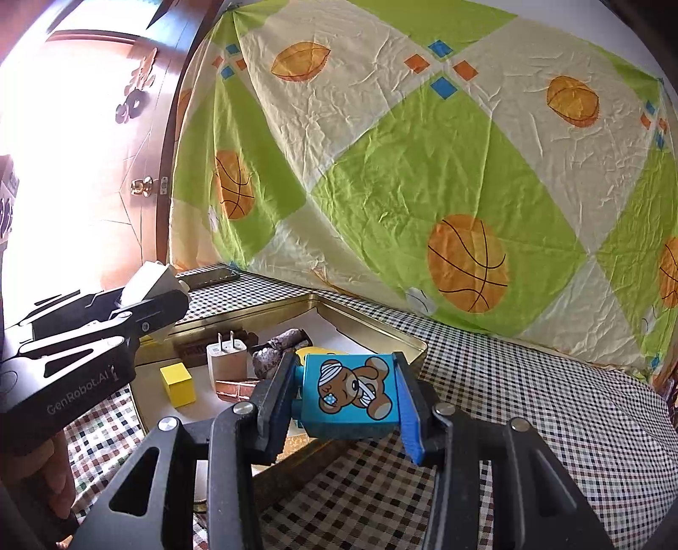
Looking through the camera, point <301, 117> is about 42.1 cm away.
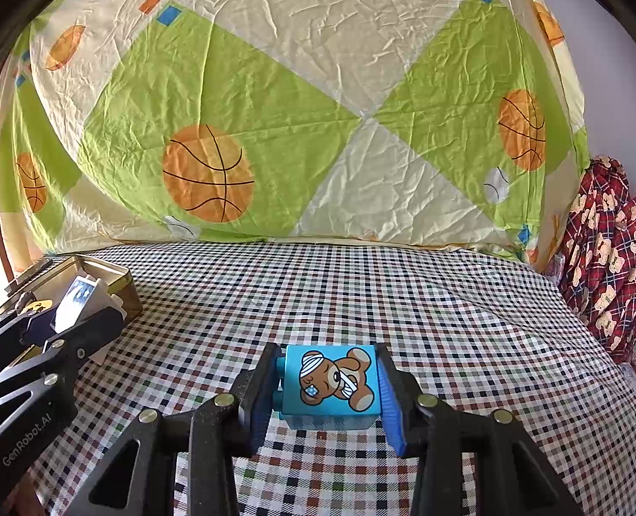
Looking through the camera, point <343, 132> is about 34.6 cm away.
